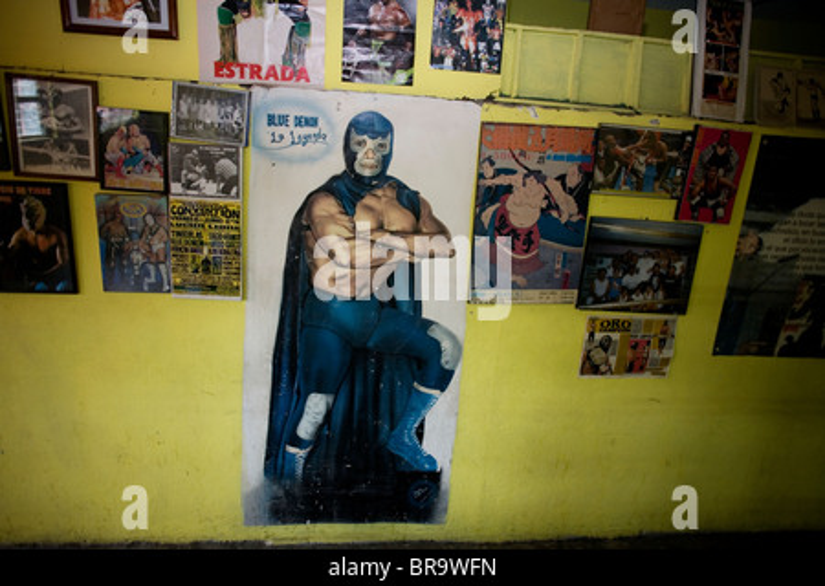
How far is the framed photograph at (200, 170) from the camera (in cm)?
195.2
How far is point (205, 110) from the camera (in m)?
1.910
